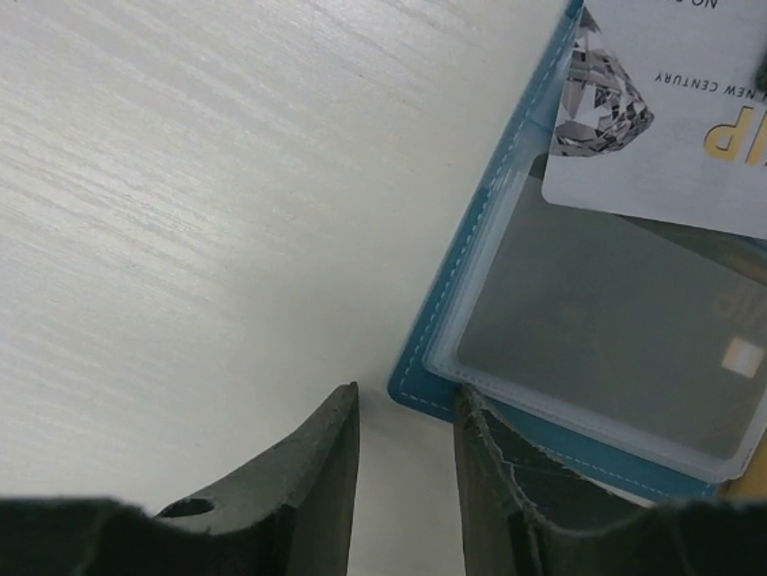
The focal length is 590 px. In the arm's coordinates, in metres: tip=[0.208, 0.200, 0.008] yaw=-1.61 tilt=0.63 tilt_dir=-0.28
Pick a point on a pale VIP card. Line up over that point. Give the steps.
Pale VIP card: pixel (683, 148)
Going straight down, the gripper lands at: (403, 391)
Gap right in the picture ≈ 0.067 m
Gap up in the picture ≈ 0.061 m
Picture right, in the arm's axes = (cos(yaw), sin(yaw)) = (cos(-1.61), sin(-1.61)) = (-0.039, -0.999)
Picture up, in the arm's axes = (-sin(yaw), cos(yaw)) = (0.999, -0.039)
Move = gap right × picture right + gap up × picture up = 0.067 × (-0.039, -0.999) + 0.061 × (0.999, -0.039) = (0.058, -0.069) m
Goal = tip + move = (0.208, 0.200) + (0.058, -0.069) = (0.266, 0.131) m
Distance to move = √(0.058² + (-0.069)²) = 0.090 m
Already lined up (within 0.02 m)? 0.090 ≥ 0.02, so no
